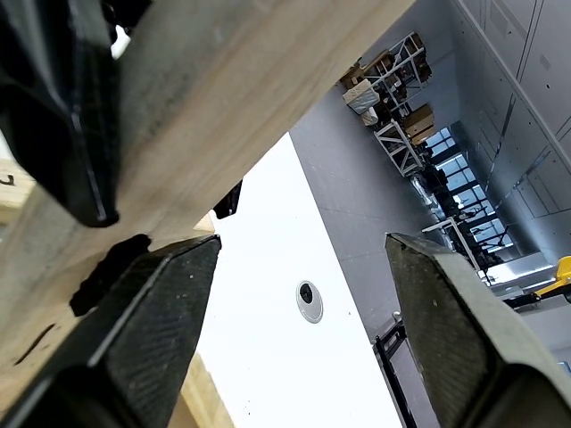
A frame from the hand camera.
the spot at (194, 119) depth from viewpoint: 5.8cm
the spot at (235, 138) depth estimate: 6.7cm
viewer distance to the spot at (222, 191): 8.3cm
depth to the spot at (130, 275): 6.3cm
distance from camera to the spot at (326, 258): 40.0cm
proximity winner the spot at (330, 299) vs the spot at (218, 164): the spot at (218, 164)
